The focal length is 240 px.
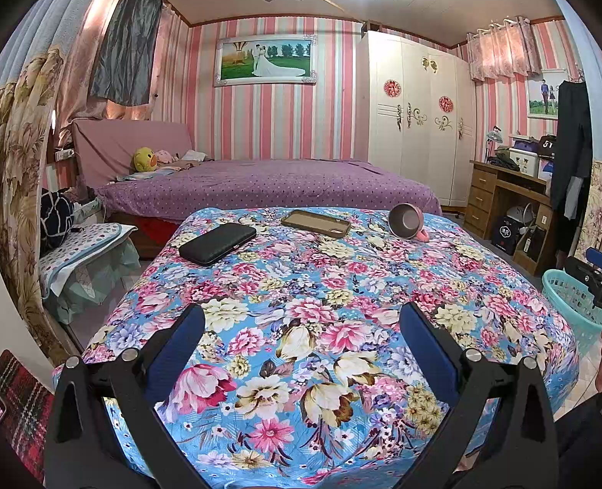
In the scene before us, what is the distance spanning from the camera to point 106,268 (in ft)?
1.725

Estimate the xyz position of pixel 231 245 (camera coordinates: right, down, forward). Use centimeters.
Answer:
(-12.3, 0.2, 40.9)

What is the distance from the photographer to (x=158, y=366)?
0.066m

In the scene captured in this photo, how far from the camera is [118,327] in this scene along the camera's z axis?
0.676 ft

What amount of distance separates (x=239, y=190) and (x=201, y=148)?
218.8 cm

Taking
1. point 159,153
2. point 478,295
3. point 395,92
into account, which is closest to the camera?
point 478,295

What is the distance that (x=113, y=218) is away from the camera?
109.6 cm

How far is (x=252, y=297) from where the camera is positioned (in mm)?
294

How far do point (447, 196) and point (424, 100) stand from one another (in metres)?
1.218

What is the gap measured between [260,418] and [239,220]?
44.5 cm

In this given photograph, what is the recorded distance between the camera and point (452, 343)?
7.2cm

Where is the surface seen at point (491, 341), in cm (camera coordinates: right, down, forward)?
(23.4, 12.2, 20.3)

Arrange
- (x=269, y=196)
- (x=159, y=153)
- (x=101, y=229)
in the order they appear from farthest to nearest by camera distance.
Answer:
(x=159, y=153)
(x=269, y=196)
(x=101, y=229)

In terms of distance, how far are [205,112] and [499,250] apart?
3661 millimetres

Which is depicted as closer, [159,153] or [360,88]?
[159,153]

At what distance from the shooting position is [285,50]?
227.5 cm

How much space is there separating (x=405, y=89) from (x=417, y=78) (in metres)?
0.243

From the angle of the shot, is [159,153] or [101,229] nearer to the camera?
[101,229]

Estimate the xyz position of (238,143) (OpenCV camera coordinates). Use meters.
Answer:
(-0.804, -1.292, 2.780)

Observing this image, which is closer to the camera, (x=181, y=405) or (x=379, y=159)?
(x=181, y=405)

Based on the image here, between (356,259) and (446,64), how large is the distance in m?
3.174

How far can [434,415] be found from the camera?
0.462 ft

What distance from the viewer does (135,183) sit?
46.51 inches
